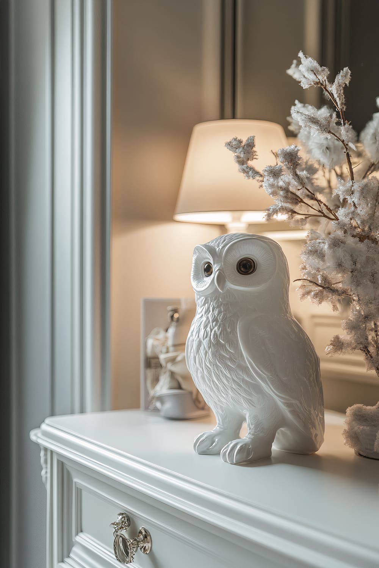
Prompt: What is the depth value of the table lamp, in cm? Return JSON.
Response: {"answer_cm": 141}

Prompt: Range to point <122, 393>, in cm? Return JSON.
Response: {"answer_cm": 149}

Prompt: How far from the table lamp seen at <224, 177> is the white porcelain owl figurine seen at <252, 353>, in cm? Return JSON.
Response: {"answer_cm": 46}

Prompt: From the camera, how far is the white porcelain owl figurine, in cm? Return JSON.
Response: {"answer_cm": 104}

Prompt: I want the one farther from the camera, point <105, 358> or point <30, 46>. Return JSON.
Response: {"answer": "point <30, 46>"}

